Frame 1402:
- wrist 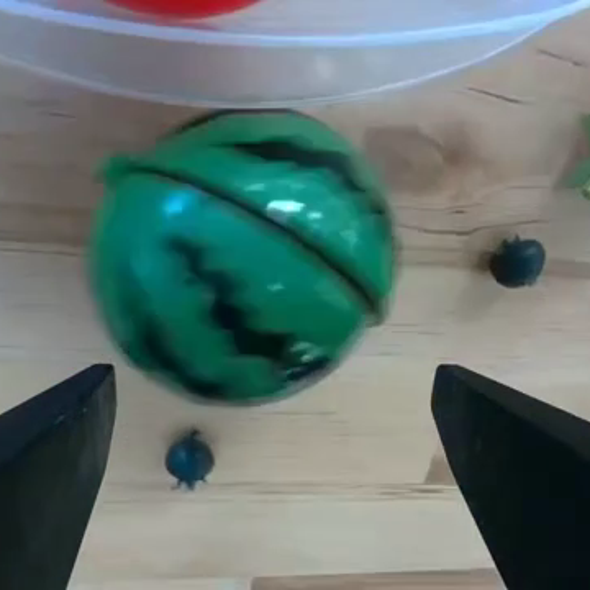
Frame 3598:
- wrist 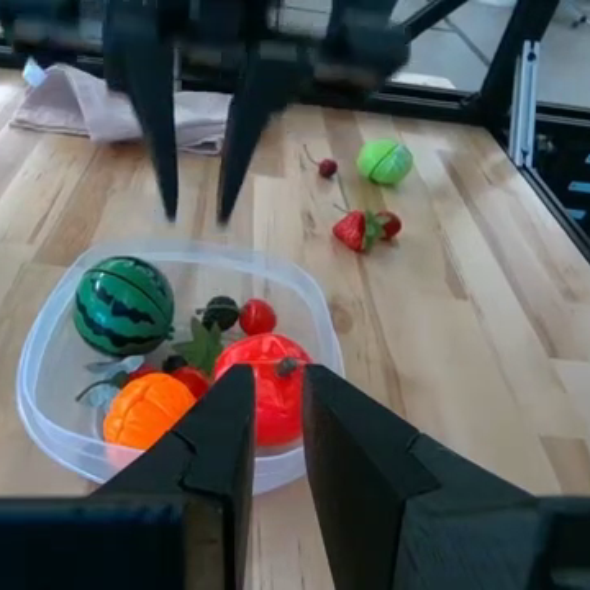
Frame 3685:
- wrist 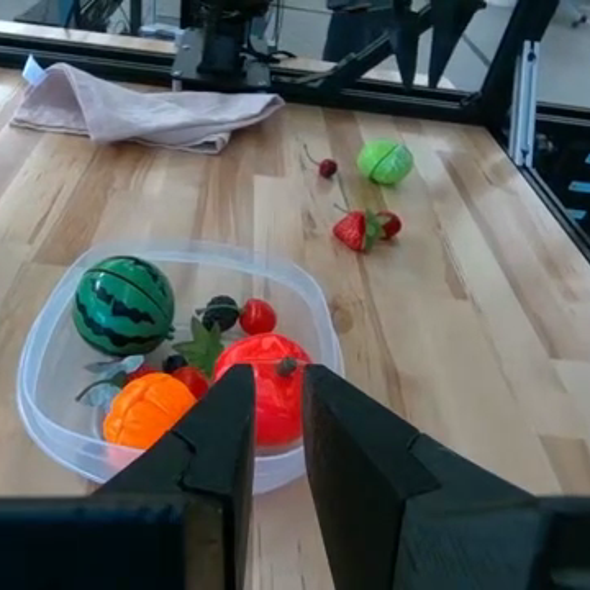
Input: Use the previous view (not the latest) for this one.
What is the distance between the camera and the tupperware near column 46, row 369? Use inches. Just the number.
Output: 13
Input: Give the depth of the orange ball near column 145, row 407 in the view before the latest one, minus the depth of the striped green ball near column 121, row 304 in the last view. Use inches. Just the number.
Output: -2
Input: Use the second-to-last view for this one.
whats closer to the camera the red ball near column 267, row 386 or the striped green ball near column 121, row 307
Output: red ball
